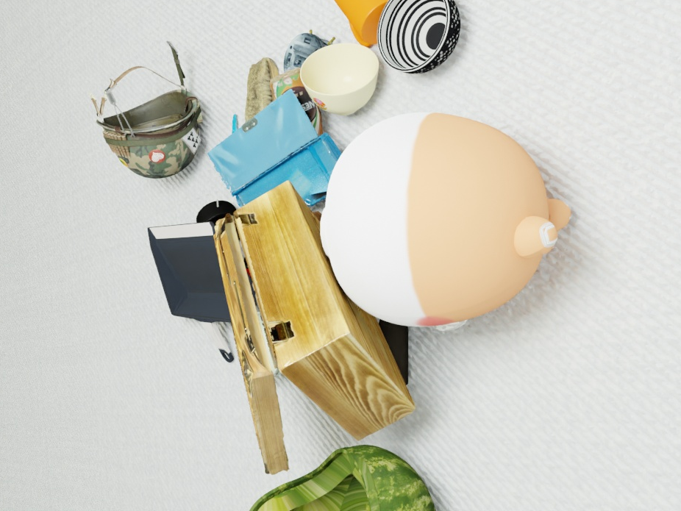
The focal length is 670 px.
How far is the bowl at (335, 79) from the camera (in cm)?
103.0
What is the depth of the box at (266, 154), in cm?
109.3
